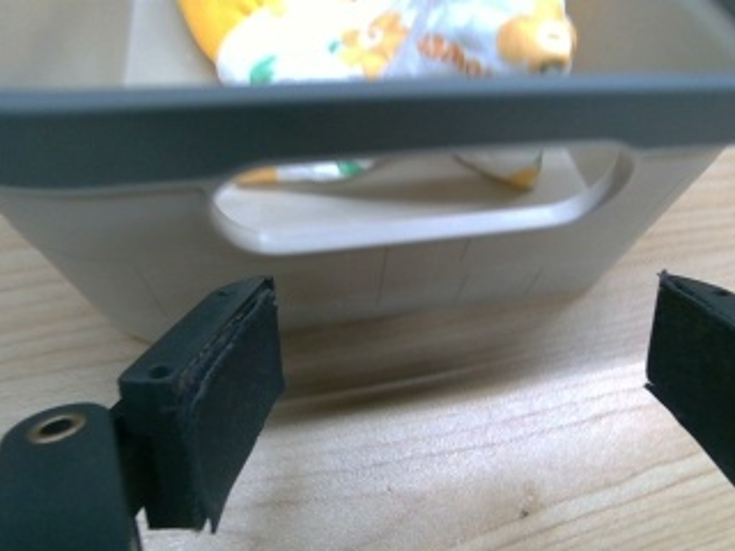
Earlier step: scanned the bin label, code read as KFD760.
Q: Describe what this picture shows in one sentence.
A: An open gripper with black finger pads is in front of a light plastic bin with a grey rim and a handle cutout, which has something white, yellow and orange patterned inside and sits on a wood-grain surface.
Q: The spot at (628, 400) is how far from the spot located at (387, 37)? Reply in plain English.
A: 14.7 centimetres or so.
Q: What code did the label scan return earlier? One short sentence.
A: The label scan returned KFD760.
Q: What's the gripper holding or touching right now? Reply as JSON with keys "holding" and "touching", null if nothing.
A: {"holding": null, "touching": null}
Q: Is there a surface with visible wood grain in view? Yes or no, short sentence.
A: Yes, there's a wood-grain surface in view.
